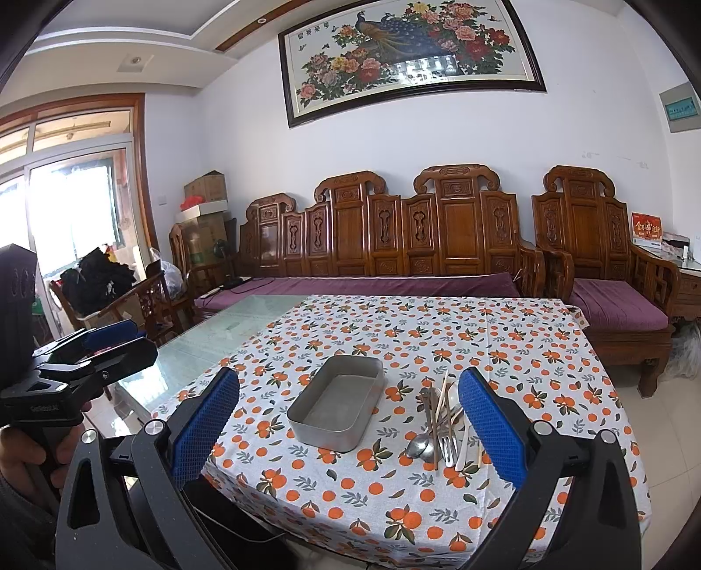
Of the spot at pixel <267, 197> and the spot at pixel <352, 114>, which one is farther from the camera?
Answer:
The spot at pixel <267, 197>.
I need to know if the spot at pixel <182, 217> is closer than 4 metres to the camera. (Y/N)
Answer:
Y.
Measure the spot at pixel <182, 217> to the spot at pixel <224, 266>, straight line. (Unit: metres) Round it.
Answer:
0.6 metres.
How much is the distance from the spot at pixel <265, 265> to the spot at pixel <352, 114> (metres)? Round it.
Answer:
1.3 metres.
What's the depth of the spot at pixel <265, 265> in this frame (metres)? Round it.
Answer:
2.1 metres.
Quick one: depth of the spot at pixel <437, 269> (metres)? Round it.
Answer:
1.5 metres.
